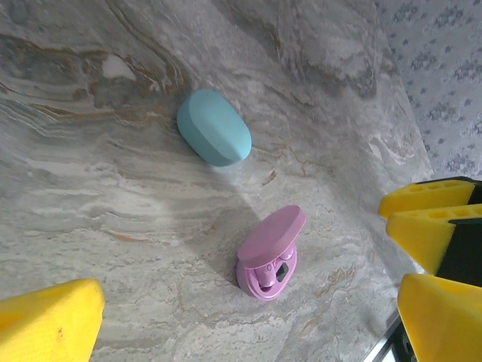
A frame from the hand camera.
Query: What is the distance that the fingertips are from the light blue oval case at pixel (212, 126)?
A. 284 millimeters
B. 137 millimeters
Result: B.
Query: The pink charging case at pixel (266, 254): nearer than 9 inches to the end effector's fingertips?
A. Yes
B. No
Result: A.
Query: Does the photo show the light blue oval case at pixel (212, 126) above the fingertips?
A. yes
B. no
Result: A.
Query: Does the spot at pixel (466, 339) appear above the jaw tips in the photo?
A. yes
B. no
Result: B.
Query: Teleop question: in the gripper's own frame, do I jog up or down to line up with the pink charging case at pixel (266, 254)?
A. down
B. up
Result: A.
